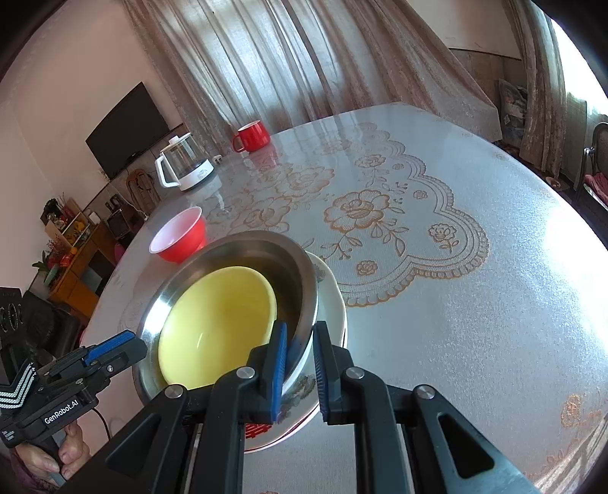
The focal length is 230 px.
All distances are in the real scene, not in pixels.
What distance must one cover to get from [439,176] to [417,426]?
0.34m

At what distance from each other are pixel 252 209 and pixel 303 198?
9.8cm

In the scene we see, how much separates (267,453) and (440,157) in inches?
17.96

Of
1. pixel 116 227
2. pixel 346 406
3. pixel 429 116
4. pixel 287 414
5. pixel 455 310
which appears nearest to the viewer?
pixel 346 406

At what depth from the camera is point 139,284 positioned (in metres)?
0.39

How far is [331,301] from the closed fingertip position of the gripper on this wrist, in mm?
44

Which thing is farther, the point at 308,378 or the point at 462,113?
the point at 462,113

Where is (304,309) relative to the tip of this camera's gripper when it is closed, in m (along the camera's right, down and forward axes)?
(0.002, -0.011, 0.003)

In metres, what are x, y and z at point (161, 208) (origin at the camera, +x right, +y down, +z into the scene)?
(-0.473, -0.199, 0.686)

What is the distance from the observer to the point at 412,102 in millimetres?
1177

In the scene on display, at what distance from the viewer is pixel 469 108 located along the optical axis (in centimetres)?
105.9

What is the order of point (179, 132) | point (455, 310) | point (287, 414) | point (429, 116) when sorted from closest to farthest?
point (287, 414) → point (455, 310) → point (429, 116) → point (179, 132)

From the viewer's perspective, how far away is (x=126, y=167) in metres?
1.74

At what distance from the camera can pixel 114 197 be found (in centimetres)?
194.8

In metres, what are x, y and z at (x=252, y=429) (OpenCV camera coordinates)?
(-0.030, 0.105, 0.121)

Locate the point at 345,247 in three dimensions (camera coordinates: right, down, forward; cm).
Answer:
(5.1, -2.0, 25.4)

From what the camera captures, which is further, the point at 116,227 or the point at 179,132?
the point at 116,227

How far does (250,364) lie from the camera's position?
8.6 cm

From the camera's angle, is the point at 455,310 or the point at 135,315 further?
the point at 135,315

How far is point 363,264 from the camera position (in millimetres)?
230

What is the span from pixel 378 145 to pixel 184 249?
408 mm

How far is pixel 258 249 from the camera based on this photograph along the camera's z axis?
7.76 inches

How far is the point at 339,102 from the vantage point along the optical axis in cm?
143.0

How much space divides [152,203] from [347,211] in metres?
2.41

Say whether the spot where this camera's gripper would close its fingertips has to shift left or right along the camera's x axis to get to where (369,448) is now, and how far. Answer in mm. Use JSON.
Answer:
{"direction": "right", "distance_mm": 17}

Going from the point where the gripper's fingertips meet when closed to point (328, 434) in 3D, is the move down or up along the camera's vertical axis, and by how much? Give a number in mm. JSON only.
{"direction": "down", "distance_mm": 85}

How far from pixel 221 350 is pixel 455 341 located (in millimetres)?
191
